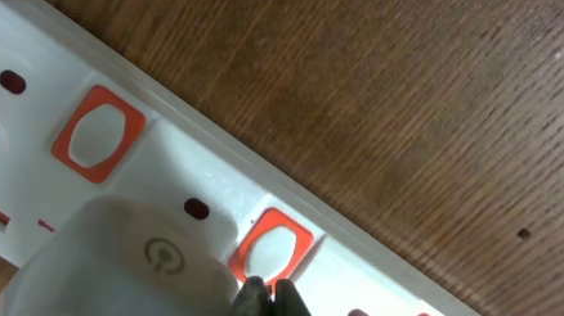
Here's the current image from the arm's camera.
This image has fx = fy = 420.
The nearer to the camera, of the spot at (544, 301) and the spot at (307, 210), is the spot at (307, 210).
A string stretched from the spot at (307, 210) to the spot at (429, 167) would measure 1.6 in.
Between the spot at (191, 76) and the spot at (249, 292), the more distant from the lens is the spot at (191, 76).
